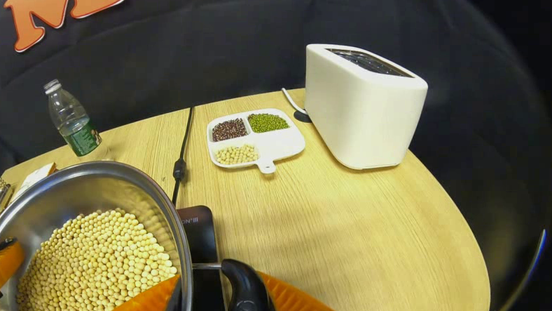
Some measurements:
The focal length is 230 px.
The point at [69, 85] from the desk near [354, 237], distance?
72.6 cm
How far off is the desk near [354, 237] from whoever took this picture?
25.3 cm
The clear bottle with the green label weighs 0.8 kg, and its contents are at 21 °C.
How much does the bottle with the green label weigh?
The bottle weighs 0.8 kg.
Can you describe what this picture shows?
A light wooden table against a dark backdrop holds a metal container of pale yellow beans, a white divided dish of different beans, a clear bottle with a green label and a white boxy object.
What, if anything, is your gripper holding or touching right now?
I can't tell for sure, but orange and black parts that look like my gripper are at the rim of a metal bowl-like container.
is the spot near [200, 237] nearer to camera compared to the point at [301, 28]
yep
